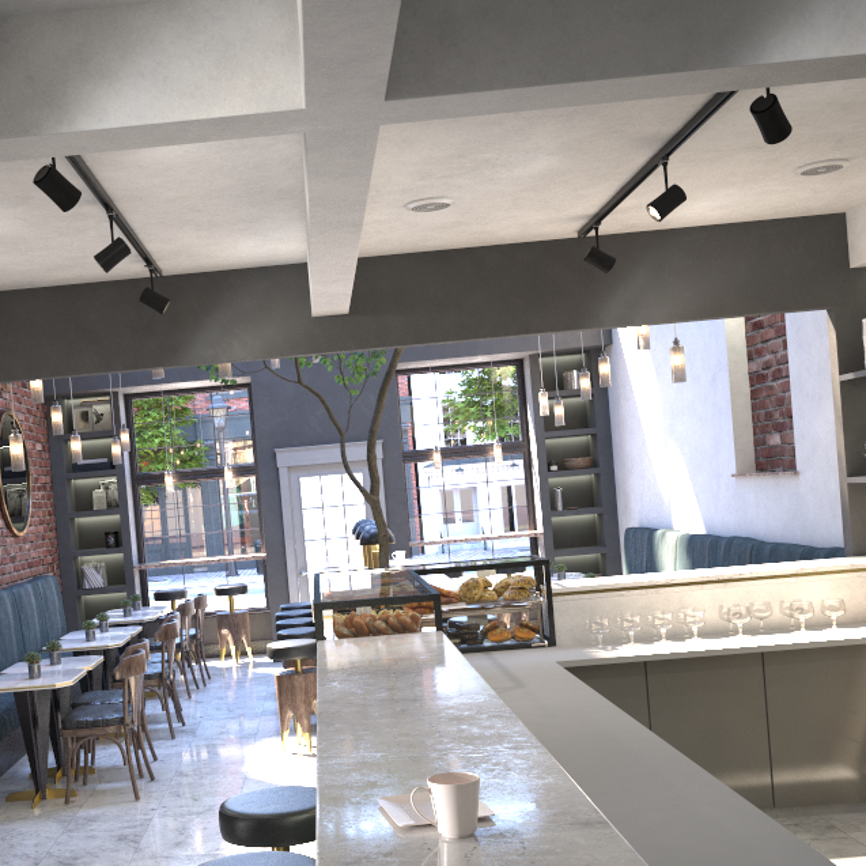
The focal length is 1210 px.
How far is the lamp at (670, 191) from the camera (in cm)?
485.8
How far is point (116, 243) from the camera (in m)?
4.910
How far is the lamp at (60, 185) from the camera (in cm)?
385.9
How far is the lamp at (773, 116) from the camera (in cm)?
376.4
